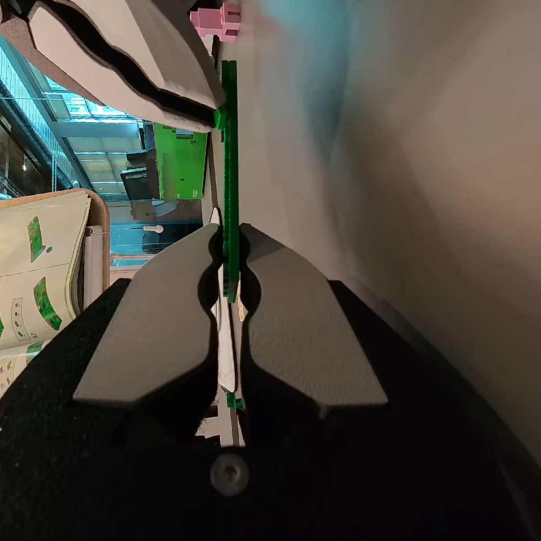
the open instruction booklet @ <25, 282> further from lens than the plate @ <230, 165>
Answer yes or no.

Yes

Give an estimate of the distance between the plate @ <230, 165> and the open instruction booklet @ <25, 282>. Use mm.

387

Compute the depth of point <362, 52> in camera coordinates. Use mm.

106

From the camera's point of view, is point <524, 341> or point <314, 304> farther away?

point <314, 304>

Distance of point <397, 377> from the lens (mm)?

75

